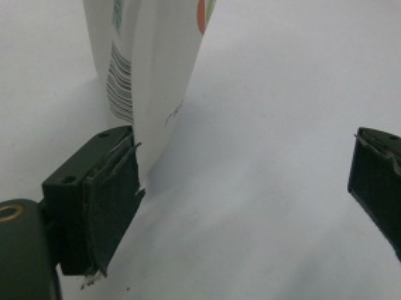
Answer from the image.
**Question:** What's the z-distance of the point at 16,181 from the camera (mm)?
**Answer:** Its depth is about 126 mm.

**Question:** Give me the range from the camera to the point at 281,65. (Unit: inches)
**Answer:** Roughly 8 in.

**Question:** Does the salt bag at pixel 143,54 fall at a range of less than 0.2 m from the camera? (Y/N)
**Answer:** Y

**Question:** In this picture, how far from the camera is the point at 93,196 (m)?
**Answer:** Approximately 0.07 m.

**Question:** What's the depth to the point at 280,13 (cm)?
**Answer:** 24 cm from the camera.

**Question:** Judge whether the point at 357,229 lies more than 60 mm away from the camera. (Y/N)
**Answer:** Y

